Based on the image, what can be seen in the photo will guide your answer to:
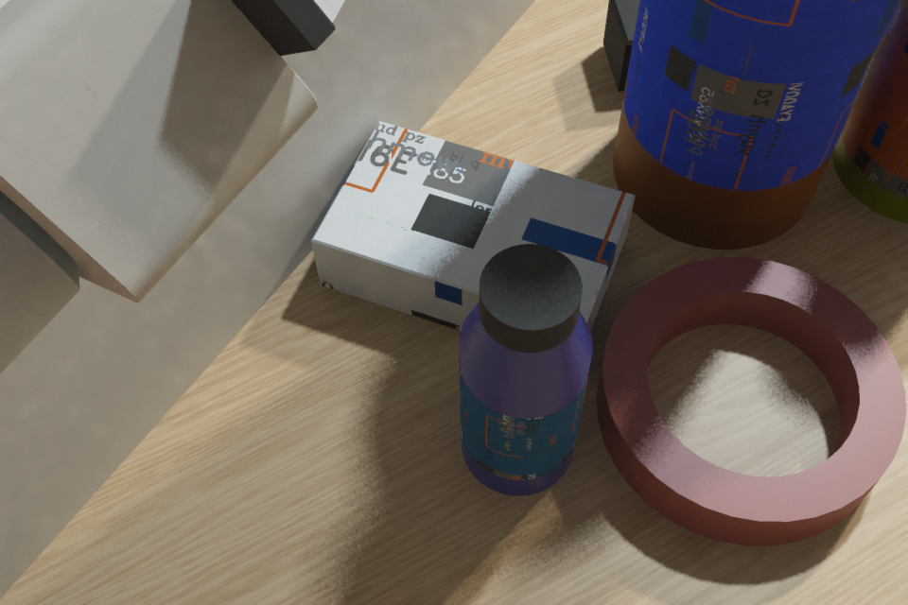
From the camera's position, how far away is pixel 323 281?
17.14 inches

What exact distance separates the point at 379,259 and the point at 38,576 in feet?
0.547

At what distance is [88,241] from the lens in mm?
168

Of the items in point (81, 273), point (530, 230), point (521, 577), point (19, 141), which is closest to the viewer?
point (19, 141)

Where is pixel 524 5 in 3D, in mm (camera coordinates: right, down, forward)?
(34, -145, 519)

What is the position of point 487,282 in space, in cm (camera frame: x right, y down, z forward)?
(1.0, -0.6, 31.0)

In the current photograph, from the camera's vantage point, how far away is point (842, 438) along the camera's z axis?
1.292ft

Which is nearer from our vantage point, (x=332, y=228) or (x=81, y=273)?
(x=81, y=273)

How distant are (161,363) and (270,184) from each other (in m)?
0.077

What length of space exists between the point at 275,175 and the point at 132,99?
0.745 ft

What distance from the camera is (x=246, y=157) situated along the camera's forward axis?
0.591 feet

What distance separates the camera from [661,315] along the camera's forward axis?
40.2 cm

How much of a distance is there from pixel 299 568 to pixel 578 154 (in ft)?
0.716

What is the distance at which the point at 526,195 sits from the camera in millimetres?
422

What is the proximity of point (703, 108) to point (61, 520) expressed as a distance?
10.78 inches

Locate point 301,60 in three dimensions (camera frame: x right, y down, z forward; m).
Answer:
(-0.053, -0.085, 0.373)

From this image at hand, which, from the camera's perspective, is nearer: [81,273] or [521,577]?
[81,273]

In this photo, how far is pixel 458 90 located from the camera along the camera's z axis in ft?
1.632

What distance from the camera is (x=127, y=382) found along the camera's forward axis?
1.232ft

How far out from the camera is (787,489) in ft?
1.194

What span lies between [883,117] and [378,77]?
20.1 centimetres

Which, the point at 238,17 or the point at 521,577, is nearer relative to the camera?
the point at 238,17

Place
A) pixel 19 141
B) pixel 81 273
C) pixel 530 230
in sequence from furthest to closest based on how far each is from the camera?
pixel 530 230
pixel 81 273
pixel 19 141
